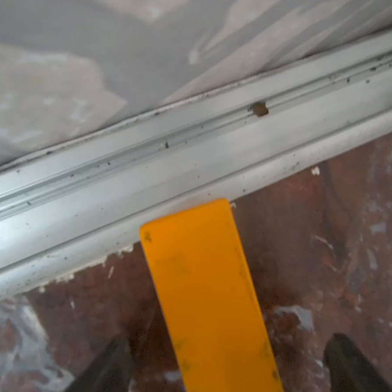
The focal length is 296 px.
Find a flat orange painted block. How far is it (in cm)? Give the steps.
Location: (197, 258)
Endpoints: (173, 349), (264, 322)
Size in the image = sqrt((264 - 173)^2 + (349 - 322)^2) = 95 px
Physical size: about 2.8 cm
Distance = focal length * physical size / size in the image = 296 * 2.8 / 95 = 8.7 cm
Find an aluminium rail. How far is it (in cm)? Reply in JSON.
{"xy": [83, 190], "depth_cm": 13.9}
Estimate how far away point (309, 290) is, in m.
0.110
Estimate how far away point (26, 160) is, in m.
0.137
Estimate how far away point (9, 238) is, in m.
0.132
